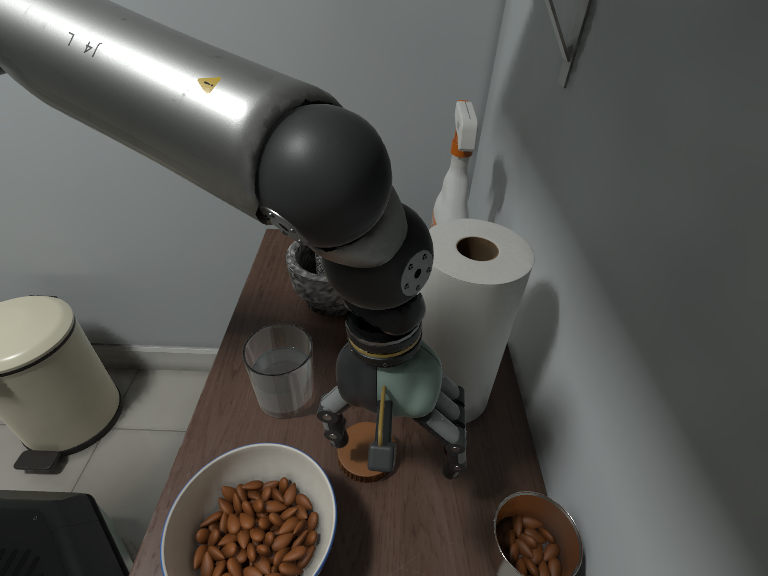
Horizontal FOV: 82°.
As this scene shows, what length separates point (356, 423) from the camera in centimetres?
54.2

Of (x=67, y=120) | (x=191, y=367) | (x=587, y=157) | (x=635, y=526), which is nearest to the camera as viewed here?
(x=635, y=526)

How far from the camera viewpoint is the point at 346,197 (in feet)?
0.690

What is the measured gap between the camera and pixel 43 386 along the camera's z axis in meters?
1.022

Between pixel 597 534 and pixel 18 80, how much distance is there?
531 mm

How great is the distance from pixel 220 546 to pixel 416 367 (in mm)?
255

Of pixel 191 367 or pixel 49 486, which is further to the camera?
pixel 191 367

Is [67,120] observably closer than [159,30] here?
No

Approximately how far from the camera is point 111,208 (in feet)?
3.387

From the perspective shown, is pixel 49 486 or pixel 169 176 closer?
pixel 169 176

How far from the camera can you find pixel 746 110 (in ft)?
0.792

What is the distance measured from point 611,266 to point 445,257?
0.143 meters

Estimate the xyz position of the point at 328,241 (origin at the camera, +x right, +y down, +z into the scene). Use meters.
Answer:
(-0.029, -0.024, 0.229)

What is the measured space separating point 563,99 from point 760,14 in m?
0.263

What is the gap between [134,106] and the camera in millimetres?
222

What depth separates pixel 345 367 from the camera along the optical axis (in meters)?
0.363

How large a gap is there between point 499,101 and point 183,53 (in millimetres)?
656

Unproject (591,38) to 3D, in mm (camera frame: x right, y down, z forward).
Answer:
(203, -244, 429)

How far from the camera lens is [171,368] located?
1397mm

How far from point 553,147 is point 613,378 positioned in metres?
0.282

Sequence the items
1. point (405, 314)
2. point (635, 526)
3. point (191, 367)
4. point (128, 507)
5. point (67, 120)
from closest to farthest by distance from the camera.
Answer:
point (405, 314) → point (635, 526) → point (67, 120) → point (128, 507) → point (191, 367)

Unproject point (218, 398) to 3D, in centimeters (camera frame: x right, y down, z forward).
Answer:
(-21.1, 14.1, 56.1)

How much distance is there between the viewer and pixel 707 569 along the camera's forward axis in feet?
0.838
